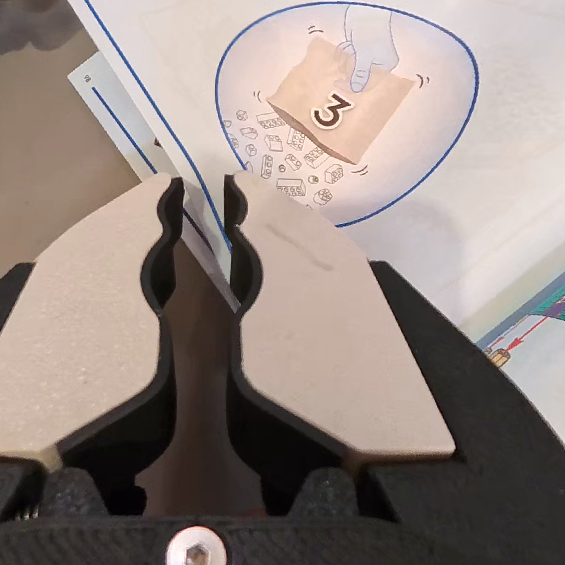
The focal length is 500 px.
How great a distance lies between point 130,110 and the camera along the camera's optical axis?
193mm

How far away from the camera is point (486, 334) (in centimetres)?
14.2

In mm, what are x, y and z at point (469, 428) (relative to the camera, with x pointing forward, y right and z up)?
(74, 24, -18)

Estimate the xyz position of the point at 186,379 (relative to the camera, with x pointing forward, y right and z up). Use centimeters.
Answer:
(16.2, -3.1, -2.9)

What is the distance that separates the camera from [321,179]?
0.163 m

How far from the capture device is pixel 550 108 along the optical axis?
0.497 feet

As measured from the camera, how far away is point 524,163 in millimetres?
149

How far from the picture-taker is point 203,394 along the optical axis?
0.160 metres

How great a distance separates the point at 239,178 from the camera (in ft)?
0.391

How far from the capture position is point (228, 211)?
0.118m

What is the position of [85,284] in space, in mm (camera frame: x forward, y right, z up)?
(87, -36, 0)

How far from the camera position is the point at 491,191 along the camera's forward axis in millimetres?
150
